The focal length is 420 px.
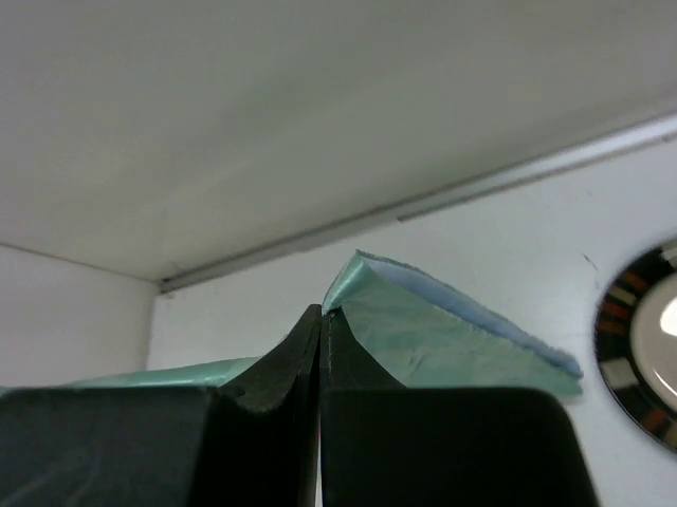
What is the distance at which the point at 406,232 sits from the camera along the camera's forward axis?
619mm

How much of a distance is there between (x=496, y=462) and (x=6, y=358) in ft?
2.957

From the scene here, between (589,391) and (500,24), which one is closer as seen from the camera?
(500,24)

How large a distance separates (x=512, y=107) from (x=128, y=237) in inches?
24.80

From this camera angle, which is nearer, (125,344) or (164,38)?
(164,38)

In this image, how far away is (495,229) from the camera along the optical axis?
1.785 ft

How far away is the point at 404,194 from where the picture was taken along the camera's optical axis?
628 mm

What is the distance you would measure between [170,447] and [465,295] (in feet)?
1.724

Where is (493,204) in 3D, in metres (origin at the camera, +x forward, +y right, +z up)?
(0.557, 0.204, 0.070)

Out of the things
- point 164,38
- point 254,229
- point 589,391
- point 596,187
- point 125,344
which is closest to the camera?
point 164,38

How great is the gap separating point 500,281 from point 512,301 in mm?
29

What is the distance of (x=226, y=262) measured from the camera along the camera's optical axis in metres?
0.826

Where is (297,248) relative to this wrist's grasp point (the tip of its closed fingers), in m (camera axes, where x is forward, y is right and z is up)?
(0.583, -0.069, 0.033)

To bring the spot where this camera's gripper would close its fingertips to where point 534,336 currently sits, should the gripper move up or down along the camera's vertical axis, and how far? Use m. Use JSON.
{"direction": "down", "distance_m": 0.072}

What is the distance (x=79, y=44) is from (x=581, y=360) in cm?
57.9

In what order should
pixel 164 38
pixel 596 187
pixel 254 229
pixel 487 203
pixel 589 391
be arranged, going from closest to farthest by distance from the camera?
pixel 164 38 → pixel 589 391 → pixel 596 187 → pixel 487 203 → pixel 254 229

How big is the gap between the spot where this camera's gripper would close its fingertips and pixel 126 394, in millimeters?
116

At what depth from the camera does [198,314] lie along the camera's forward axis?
0.827 metres

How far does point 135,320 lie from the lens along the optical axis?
912 mm

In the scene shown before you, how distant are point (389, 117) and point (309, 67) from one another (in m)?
0.114

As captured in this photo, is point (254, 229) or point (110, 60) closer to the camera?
point (110, 60)

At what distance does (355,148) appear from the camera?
1.708 feet

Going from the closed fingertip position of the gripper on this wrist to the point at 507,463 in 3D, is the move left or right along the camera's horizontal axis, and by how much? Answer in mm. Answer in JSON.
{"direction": "right", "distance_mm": 17}

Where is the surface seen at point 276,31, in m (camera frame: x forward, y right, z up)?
(0.363, -0.056, 0.198)

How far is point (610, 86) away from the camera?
1.449 feet

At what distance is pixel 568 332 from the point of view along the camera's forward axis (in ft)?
1.510

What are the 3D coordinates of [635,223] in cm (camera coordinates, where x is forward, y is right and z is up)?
(45.9, 32.7, 3.7)
